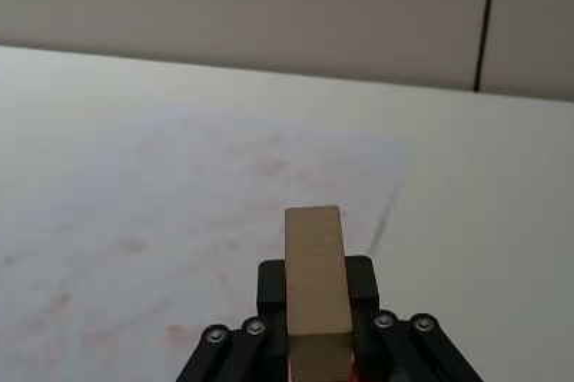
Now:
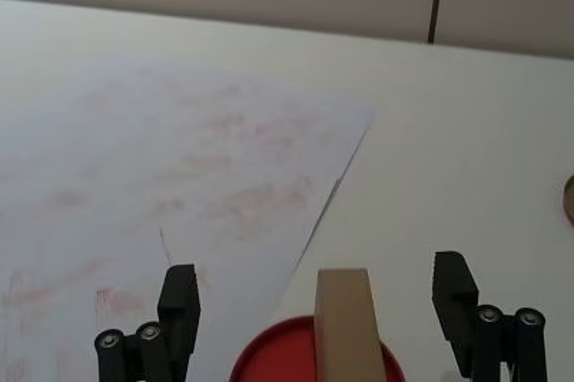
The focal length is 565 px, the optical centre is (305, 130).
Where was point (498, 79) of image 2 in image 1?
[542, 124]
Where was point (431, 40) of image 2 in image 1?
[477, 88]
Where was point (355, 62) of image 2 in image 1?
[401, 108]
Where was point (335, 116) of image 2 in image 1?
[385, 162]
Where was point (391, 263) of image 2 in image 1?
[448, 309]
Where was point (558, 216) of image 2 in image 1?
out of view
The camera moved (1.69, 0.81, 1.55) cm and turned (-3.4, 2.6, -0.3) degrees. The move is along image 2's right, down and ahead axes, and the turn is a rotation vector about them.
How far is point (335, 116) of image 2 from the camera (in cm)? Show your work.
Same point in image 1: (385, 162)
Lens distortion: small
Corrected for the turn = (385, 162) rotated by (3.4, -2.6, 0.3) degrees = (359, 129)
Parallax in x = 359 − 335 = 24 px
Pixels from centre = 359 − 305 = 54 px
Depth = (focal length × move right − pixels from centre × move ahead) ÷ parallax = (565 × 1.69 − 54 × 1.55) ÷ 24 = (954.85 − 83.7) ÷ 24 = 871.15 ÷ 24 = 36.3 cm
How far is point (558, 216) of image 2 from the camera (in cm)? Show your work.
Same point in image 1: out of view, so can't triangulate
Depth ≈ 29.8 cm
